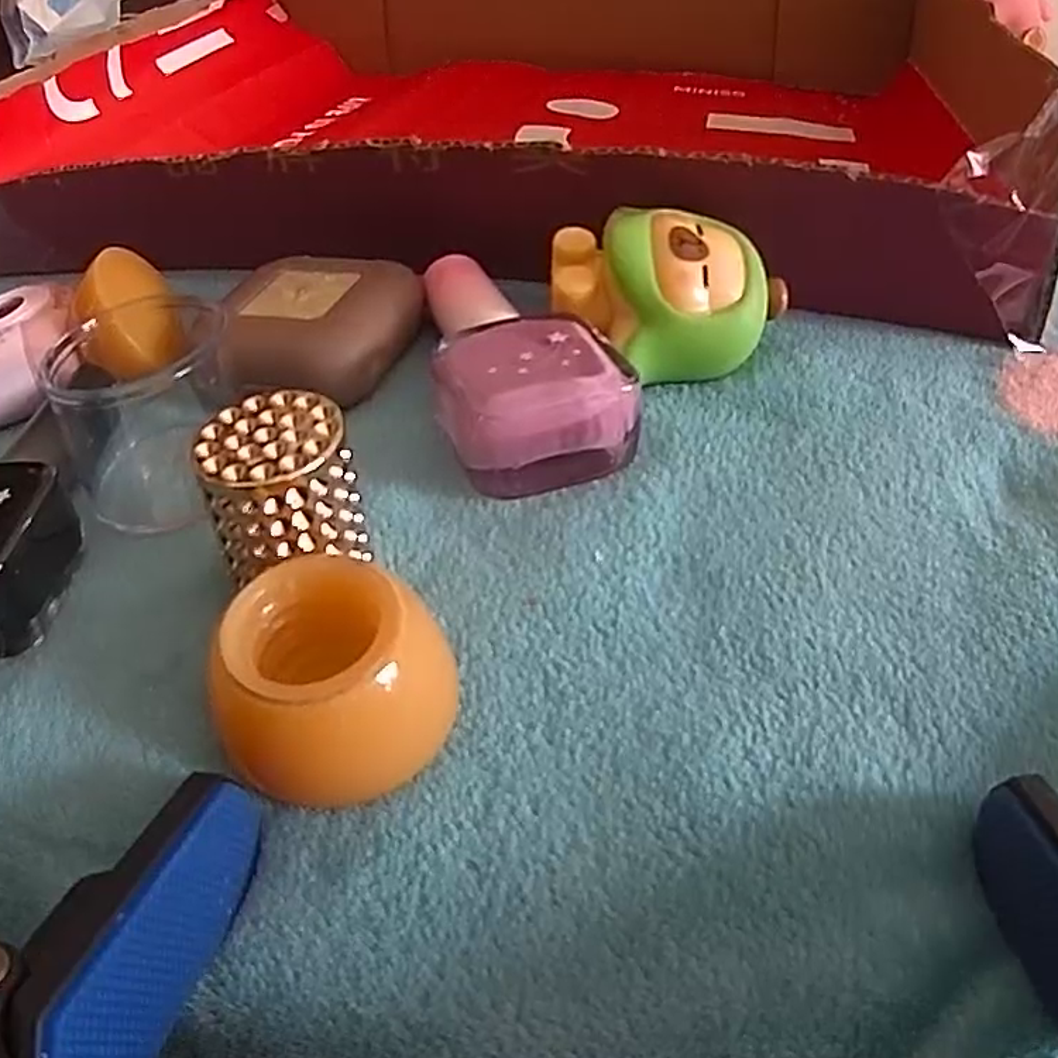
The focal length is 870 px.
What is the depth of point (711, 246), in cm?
17.8
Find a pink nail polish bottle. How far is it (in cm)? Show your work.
Location: (531, 397)
Edges: (433, 382), (622, 361)
Size in pixels = √((622 − 433)² + (382 − 361)²) = 190 px
Real size ≈ 3.7 cm
Distance from the camera = focal length × real size / size in pixels = 870 × 3.7 / 190 = 16.9 cm
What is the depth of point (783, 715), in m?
0.124
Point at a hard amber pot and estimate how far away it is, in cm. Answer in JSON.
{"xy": [327, 665], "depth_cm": 11.6}
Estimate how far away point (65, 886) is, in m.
0.096
